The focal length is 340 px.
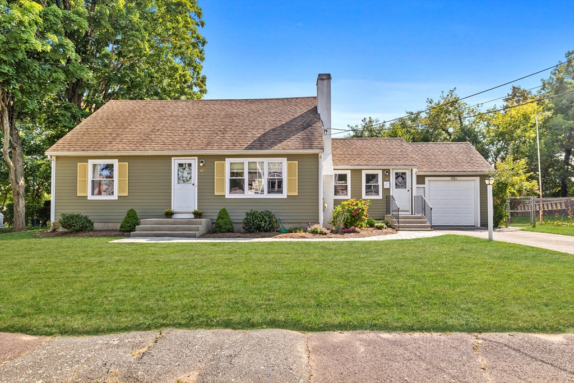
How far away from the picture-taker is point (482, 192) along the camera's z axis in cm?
1702

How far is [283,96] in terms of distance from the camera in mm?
18172

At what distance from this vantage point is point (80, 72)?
15.6 metres

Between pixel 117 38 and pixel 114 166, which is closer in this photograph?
pixel 114 166

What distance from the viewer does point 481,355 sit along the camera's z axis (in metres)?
3.18

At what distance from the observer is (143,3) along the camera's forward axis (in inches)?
768

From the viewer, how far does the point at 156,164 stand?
45.0 feet

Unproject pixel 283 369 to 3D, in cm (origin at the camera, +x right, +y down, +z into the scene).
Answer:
(-3, 154, 296)

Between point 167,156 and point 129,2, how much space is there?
11738mm

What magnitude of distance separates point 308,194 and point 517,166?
14.3 m

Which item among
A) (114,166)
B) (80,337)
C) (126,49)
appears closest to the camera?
(80,337)

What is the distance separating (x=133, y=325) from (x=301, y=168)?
10.0m

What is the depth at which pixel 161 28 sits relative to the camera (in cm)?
2134

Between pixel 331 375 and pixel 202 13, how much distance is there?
84.9ft

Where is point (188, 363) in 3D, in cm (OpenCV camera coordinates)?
(-88, 153, 306)

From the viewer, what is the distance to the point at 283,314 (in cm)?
419

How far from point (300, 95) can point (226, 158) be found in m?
7.41

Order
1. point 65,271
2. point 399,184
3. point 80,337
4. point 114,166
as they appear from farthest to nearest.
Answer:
1. point 399,184
2. point 114,166
3. point 65,271
4. point 80,337

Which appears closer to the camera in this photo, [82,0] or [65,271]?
[65,271]

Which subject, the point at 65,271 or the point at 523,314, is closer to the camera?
the point at 523,314

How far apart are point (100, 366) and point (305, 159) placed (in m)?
11.0

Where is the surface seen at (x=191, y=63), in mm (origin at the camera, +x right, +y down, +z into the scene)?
(-6807, -9196, 24641)

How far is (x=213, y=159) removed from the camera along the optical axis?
44.6ft
